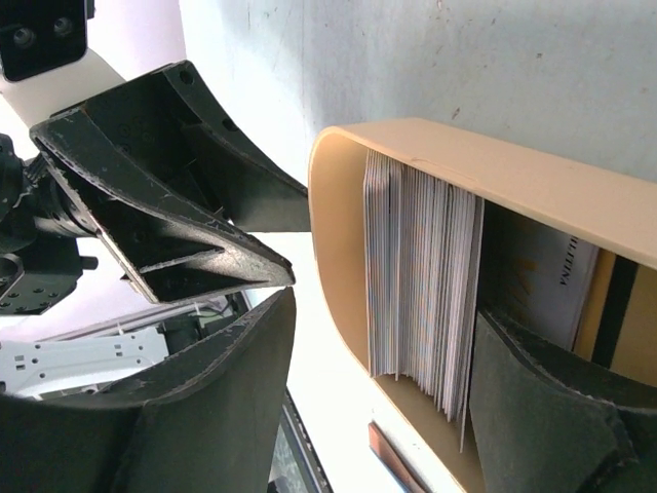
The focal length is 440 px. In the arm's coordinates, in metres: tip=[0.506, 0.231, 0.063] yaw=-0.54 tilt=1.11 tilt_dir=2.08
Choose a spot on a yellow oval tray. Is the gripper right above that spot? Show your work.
Yellow oval tray: pixel (578, 195)
Going straight down, the gripper lands at: (400, 289)
Gap right in the image ≈ 0.054 m
Gap up in the image ≈ 0.049 m
Image right, in the arm's axes = (cos(yaw), sin(yaw)) = (cos(-0.54), sin(-0.54)) = (0.858, -0.514)
Image up, in the arm's axes = (-sin(yaw), cos(yaw)) = (0.514, 0.858)
Move = gap right × image right + gap up × image up = 0.054 × (0.858, -0.514) + 0.049 × (0.514, 0.858) = (0.072, 0.014) m
New position = tip + move = (0.506, 0.231) + (0.072, 0.014) = (0.578, 0.245) m
Length of the move = √(0.072² + 0.014²) = 0.073 m
Lined up (within 0.02 m)? 0.073 ≥ 0.02, so no
